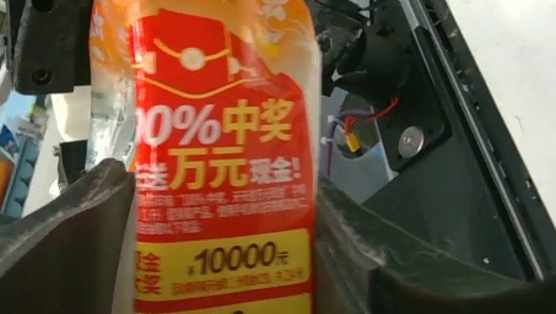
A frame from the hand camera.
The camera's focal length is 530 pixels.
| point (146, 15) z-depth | 10.5 cm |
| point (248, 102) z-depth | 11.1 cm |
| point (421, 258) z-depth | 8.5 cm |
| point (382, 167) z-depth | 53.0 cm |
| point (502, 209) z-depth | 40.9 cm |
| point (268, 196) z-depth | 10.7 cm |
